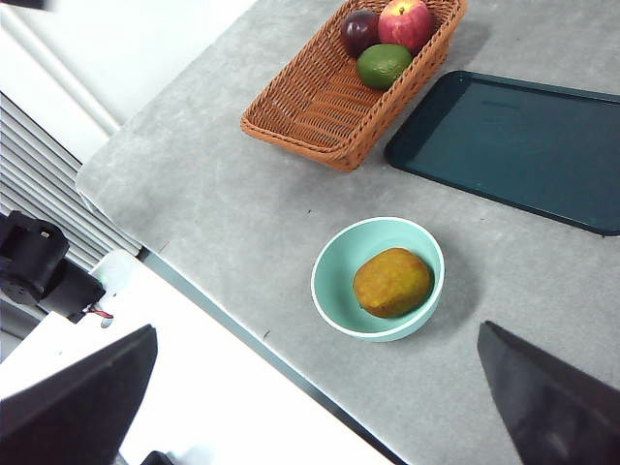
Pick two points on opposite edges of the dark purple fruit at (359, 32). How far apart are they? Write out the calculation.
Real size ≈ 5.1 cm
Edges: (341, 32), (377, 32)
Apparent size = 377 - 341 = 36 px
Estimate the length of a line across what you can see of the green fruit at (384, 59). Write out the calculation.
Real size ≈ 6.3 cm
Edges: (363, 84), (397, 45)
Apparent size = √((397 - 363)² + (84 - 45)²) = 52 px
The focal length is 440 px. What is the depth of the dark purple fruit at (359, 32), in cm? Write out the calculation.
Depth = focal length × real size / apparent size = 440 × 5.1 / 36 = 62.3 cm
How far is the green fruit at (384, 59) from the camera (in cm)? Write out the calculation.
Depth = focal length × real size / apparent size = 440 × 6.3 / 52 = 53.3 cm
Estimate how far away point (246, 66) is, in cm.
77.5
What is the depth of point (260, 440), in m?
0.40
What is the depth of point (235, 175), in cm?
62.0
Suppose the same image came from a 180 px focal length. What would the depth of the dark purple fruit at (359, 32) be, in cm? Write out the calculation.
Depth = focal length × real size / apparent size = 180 × 5.1 / 36 = 25.5 cm
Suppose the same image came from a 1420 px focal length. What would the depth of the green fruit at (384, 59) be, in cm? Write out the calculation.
Depth = focal length × real size / apparent size = 1420 × 6.3 / 52 = 172.0 cm
